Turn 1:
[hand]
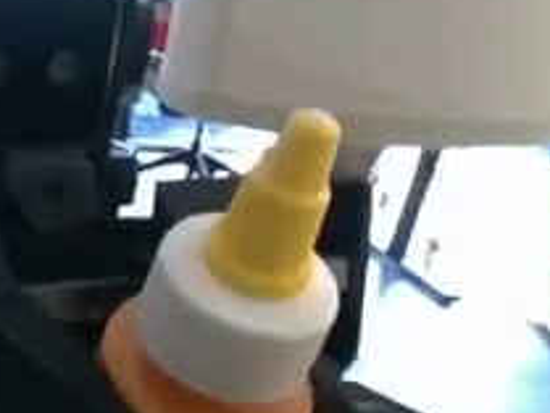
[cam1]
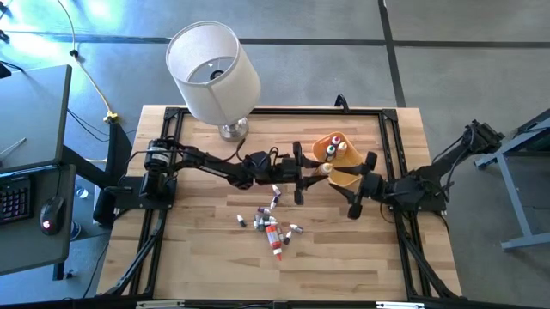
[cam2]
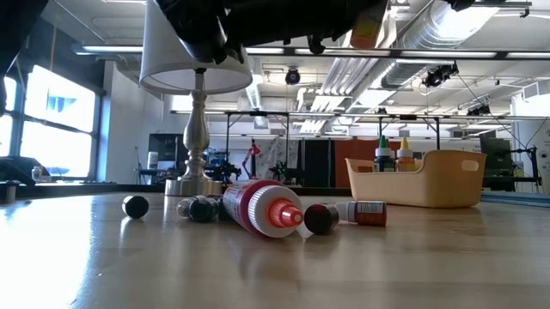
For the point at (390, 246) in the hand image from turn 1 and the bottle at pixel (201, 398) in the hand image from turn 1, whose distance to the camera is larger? point at (390, 246) in the hand image from turn 1
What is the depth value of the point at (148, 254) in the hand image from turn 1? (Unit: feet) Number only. 0.7
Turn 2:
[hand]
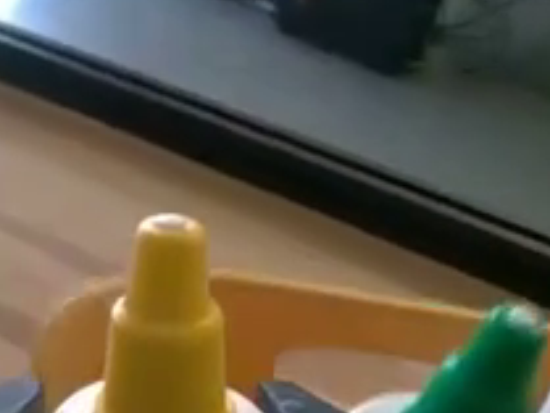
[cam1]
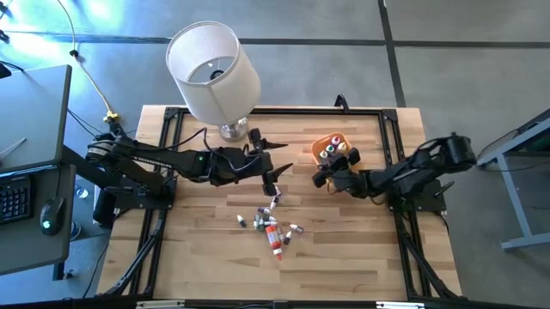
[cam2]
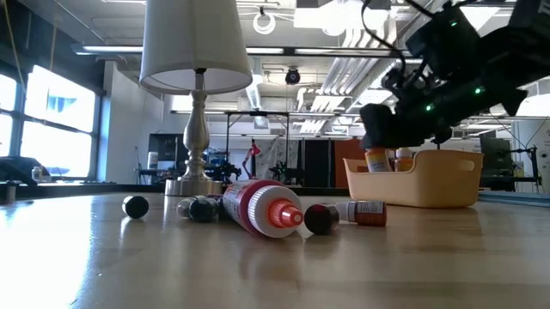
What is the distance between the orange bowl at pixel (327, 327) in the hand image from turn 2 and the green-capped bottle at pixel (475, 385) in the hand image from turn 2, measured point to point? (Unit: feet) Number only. 0.2
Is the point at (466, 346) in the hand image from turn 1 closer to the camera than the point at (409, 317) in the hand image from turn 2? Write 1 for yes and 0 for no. 0
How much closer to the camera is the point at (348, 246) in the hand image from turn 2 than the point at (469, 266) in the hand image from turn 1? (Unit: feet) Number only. 10.9
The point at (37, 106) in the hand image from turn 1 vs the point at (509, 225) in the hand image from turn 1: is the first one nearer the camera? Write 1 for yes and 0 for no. 1
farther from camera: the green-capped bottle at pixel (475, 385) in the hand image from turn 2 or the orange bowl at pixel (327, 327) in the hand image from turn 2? orange bowl
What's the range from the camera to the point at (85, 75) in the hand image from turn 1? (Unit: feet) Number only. 0.7
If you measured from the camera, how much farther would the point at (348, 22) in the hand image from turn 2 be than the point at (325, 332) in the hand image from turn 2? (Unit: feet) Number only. 8.6
